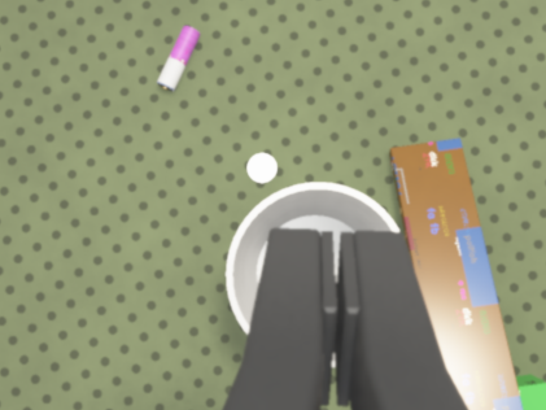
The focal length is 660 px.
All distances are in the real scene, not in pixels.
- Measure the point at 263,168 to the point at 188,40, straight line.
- 11.4cm.
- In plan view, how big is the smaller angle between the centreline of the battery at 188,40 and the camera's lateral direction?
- 66 deg.
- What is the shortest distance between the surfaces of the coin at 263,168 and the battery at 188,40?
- 8.0cm.
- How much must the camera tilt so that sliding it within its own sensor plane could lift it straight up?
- 84 deg.
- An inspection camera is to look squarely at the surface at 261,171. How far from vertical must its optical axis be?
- 0 deg.
